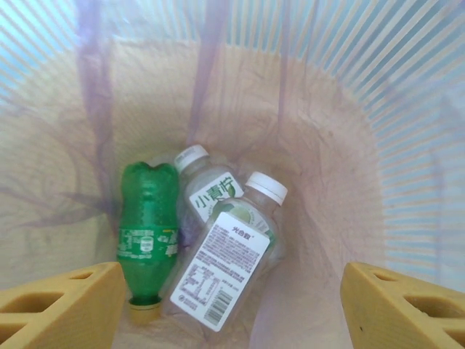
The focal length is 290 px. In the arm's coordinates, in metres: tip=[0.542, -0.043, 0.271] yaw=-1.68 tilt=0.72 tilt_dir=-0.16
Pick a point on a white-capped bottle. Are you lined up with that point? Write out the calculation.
White-capped bottle: pixel (207, 292)
Spot straight below the gripper: (224, 257)
Offset right in the picture ≈ -0.016 m
Offset up in the picture ≈ -0.031 m
Picture right, in the arm's axes = (cos(yaw), sin(yaw)) = (cos(-1.68), sin(-1.68)) = (-0.109, -0.994)
Picture up, in the arm's axes = (-sin(yaw), cos(yaw)) = (0.994, -0.109)
Move = offset right × picture right + offset up × picture up = -0.016 × (-0.109, -0.994) + (-0.031) × (0.994, -0.109) = (-0.029, 0.019) m
New position = tip + move = (0.542, -0.043) + (-0.029, 0.019) = (0.513, -0.024) m
Distance to move = √((-0.029)² + 0.019²) = 0.035 m
Lined up (within 0.02 m)? 0.035 ≥ 0.02, so no
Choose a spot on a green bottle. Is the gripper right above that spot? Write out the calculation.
Green bottle: pixel (147, 246)
Spot straight below the gripper: (224, 257)
Offset right in the picture ≈ -0.075 m
Offset up in the picture ≈ 0.008 m
Picture right, in the arm's axes = (cos(yaw), sin(yaw)) = (cos(-1.68), sin(-1.68)) = (-0.109, -0.994)
Picture up, in the arm's axes = (-sin(yaw), cos(yaw)) = (0.994, -0.109)
Move = offset right × picture right + offset up × picture up = -0.075 × (-0.109, -0.994) + 0.008 × (0.994, -0.109) = (0.016, 0.074) m
New position = tip + move = (0.542, -0.043) + (0.016, 0.074) = (0.558, 0.031) m
Distance to move = √(0.016² + 0.074²) = 0.076 m
Lined up (within 0.02 m)? 0.076 ≥ 0.02, so no
